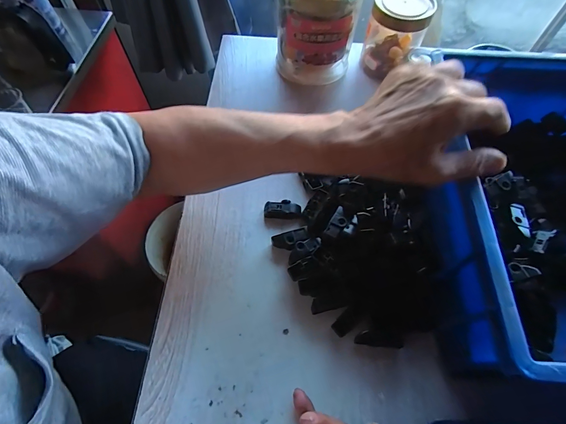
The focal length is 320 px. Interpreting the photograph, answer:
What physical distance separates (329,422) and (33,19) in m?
0.68

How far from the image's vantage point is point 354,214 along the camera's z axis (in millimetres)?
378

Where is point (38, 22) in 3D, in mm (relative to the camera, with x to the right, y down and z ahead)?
(-384, -297, 504)

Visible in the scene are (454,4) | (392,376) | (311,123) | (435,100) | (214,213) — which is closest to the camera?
(435,100)

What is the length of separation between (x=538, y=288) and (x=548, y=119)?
24.5 cm

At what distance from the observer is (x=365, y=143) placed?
26.7 centimetres

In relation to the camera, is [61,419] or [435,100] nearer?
[435,100]

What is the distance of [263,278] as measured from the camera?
0.37 meters

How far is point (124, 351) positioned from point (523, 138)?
673mm

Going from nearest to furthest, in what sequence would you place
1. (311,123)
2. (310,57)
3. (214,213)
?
(311,123)
(214,213)
(310,57)

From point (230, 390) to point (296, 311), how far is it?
101 mm

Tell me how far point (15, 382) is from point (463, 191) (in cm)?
39.3

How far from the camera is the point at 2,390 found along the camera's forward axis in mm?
227

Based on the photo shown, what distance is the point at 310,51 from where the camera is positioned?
0.47 m

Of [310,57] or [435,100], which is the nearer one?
[435,100]

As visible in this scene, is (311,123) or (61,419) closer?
(311,123)

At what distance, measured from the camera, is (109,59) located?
727 mm

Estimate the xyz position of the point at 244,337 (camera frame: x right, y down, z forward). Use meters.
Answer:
(-0.041, 0.133, 0.342)

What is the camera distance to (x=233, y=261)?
383mm

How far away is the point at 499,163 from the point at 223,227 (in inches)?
11.54

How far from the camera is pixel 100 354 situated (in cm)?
51.8

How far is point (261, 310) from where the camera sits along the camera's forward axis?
0.36 m

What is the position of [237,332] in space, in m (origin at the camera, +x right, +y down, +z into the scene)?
(-0.049, 0.128, 0.344)
